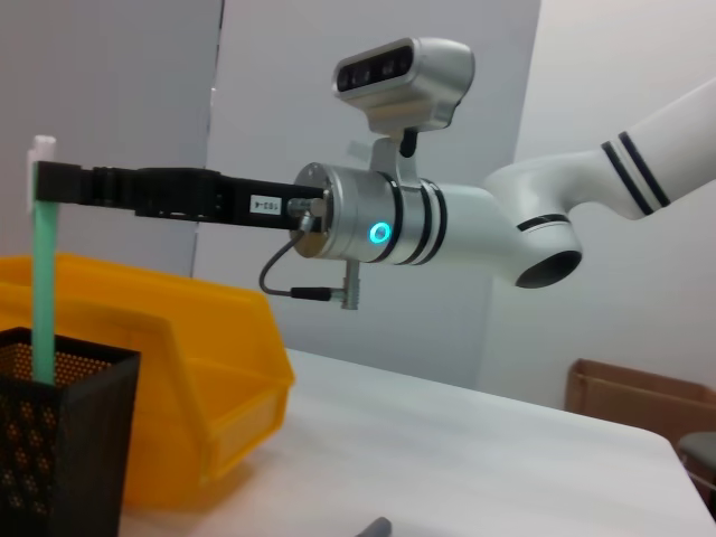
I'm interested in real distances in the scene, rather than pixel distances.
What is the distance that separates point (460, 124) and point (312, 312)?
0.315m

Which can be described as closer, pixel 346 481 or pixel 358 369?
pixel 346 481

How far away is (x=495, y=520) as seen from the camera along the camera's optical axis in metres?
0.471

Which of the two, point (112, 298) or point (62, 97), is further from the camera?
point (62, 97)

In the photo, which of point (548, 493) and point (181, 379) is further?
point (548, 493)

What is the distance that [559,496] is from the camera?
0.529 metres

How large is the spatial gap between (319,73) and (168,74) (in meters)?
0.198

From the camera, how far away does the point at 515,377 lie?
8.998 ft

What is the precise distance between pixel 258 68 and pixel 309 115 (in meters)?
0.088

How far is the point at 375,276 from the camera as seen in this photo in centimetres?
91.0

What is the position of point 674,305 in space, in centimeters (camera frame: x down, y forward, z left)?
(13.4, 264.9, -124.4)

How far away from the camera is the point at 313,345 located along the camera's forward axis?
0.921 meters

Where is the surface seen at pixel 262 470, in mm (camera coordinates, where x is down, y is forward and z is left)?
(144, 496, 64)

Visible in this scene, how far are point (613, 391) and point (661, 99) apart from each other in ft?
3.516

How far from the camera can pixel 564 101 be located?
100.85 inches

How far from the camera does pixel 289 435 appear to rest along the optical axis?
56.7cm

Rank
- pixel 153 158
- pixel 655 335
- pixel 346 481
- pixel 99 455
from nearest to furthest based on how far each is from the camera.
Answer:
1. pixel 99 455
2. pixel 346 481
3. pixel 153 158
4. pixel 655 335

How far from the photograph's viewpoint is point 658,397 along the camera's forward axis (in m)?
2.339

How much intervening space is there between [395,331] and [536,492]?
406mm

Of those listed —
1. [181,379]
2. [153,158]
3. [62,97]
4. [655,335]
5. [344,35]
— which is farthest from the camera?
[655,335]

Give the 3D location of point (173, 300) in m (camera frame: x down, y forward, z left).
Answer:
(0.022, 0.527, 0.136)

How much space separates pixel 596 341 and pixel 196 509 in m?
2.520

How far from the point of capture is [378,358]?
3.024 ft
